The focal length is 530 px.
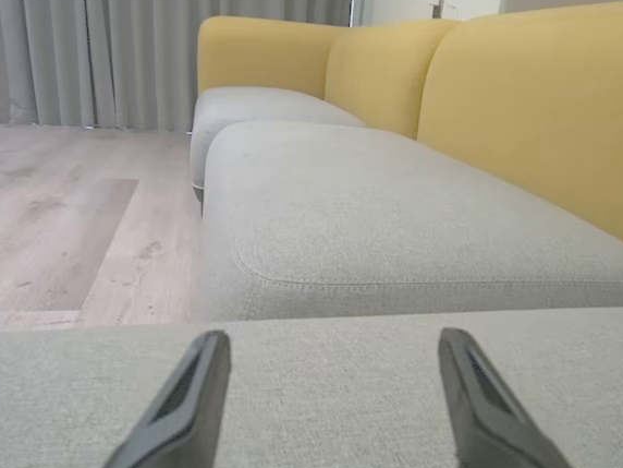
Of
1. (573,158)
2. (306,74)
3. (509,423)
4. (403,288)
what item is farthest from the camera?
(306,74)

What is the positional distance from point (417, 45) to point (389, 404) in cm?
152.0

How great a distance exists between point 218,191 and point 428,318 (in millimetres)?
590

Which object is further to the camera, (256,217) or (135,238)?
(135,238)

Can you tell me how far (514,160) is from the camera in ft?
3.49

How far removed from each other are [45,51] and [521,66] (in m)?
2.92

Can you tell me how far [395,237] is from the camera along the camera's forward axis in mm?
594

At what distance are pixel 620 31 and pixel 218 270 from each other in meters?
0.73

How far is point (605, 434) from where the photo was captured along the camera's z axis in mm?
232

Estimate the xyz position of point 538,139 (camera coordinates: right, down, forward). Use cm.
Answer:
(41.9, -17.4, 99.2)

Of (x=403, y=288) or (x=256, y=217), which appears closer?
(x=403, y=288)

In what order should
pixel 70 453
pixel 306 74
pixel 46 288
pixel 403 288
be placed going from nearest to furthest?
pixel 70 453 → pixel 403 288 → pixel 46 288 → pixel 306 74

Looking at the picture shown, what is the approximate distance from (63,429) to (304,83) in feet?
8.37

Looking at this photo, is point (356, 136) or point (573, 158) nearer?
point (573, 158)

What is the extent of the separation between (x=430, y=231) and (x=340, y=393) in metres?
0.39

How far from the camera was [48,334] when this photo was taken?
0.32 meters

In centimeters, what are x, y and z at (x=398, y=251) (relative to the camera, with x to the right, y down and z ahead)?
(9.2, 1.9, 56.5)

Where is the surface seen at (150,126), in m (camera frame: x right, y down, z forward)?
(-0.980, -0.652, 3.395)

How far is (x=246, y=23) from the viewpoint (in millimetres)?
2640

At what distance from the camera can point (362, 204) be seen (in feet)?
2.22

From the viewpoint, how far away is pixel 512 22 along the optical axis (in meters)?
1.20

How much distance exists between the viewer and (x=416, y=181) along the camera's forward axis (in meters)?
0.81

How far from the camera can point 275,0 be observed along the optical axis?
130.50 inches
